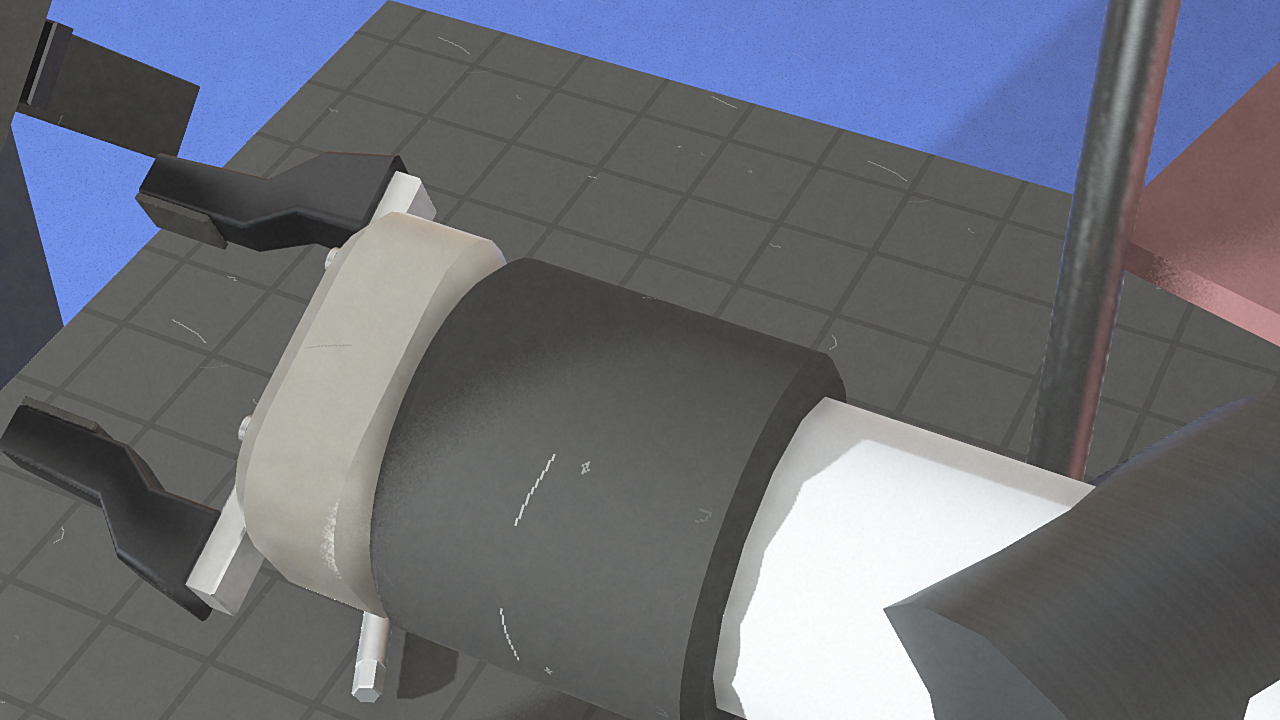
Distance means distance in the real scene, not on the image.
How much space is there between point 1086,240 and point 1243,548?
0.331ft

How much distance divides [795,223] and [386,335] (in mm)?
470

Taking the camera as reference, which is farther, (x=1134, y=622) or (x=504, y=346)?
(x=504, y=346)

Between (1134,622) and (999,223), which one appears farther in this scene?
(999,223)

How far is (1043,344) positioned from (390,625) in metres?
0.26

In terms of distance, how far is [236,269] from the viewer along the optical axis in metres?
0.80

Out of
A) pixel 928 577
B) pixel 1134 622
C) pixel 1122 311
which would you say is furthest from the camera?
pixel 1122 311

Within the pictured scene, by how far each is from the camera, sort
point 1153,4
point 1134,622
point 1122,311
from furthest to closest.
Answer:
point 1122,311, point 1153,4, point 1134,622

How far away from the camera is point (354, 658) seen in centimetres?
66.6

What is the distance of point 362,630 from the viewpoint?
0.66 metres

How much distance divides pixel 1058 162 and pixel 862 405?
157.6cm

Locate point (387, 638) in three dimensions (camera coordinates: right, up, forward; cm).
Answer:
(-7.8, -8.6, 65.6)

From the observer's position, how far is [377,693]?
643mm

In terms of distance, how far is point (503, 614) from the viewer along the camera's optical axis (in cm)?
35.0

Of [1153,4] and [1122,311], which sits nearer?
[1153,4]

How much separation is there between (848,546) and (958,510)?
1.8 cm

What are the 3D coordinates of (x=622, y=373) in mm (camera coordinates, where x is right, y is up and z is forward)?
(-3, -2, 347)

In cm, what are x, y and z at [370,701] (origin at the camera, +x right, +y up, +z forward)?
(-8.2, -10.4, 64.5)

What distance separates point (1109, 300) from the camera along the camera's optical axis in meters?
0.42

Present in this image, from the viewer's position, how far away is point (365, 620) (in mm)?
660

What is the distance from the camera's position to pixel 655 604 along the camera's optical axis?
0.34m

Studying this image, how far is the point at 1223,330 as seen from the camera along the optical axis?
0.77 m

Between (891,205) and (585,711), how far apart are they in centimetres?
26.7
